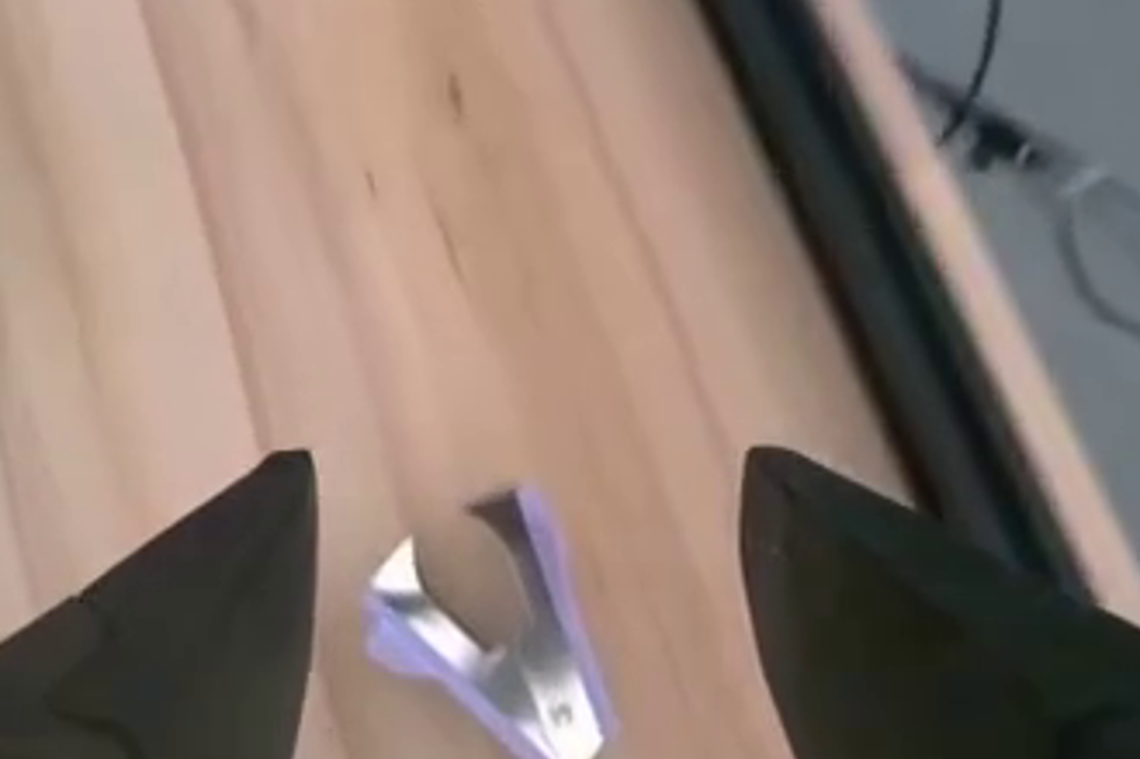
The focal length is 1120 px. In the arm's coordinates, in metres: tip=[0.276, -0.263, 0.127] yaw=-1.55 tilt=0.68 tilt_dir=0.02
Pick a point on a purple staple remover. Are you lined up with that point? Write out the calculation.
Purple staple remover: at (524, 684)
Spot straight below the gripper: (481, 601)
Gap right in the image ≈ 0.009 m
Gap up in the image ≈ -0.017 m
Image right, in the arm's axes = (cos(yaw), sin(yaw)) = (cos(-1.55), sin(-1.55)) = (0.021, -1.000)
Image up, in the arm's axes = (-sin(yaw), cos(yaw)) = (1.000, 0.021)
Move = gap right × image right + gap up × image up = 0.009 × (0.021, -1.000) + (-0.017) × (1.000, 0.021) = (-0.017, -0.009) m
New position = tip + move = (0.276, -0.263) + (-0.017, -0.009) = (0.259, -0.272) m
Distance to move = √((-0.017)² + (-0.009)²) = 0.019 m
Lined up (within 0.02 m)? 0.019 < 0.02, so yes
